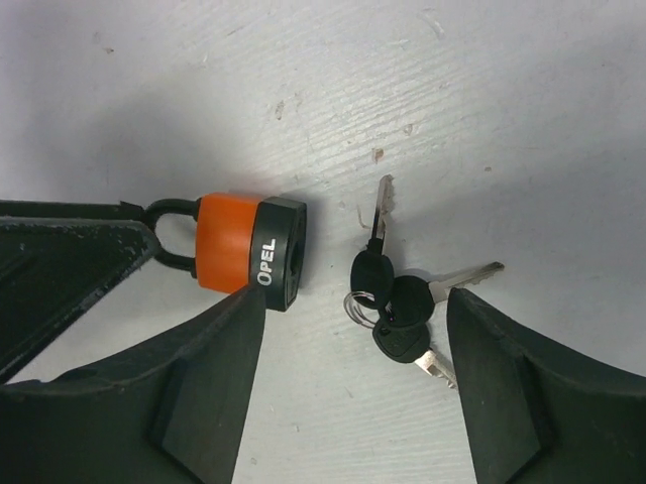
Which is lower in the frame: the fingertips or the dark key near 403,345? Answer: the dark key near 403,345
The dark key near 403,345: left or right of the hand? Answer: right
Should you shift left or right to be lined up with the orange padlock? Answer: left
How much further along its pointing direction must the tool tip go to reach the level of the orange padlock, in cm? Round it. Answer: 3
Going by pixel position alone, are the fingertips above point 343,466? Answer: yes
